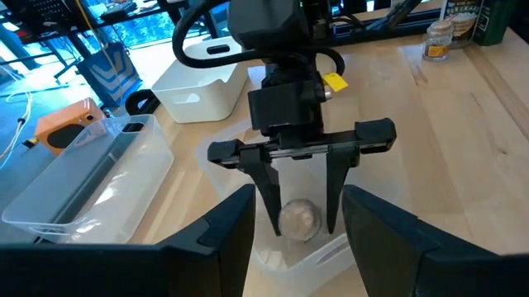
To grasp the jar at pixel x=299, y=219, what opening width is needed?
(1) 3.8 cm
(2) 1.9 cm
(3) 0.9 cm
(1) 3.8 cm
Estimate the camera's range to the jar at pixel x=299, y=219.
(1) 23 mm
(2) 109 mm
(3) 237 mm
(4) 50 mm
(3) 237 mm
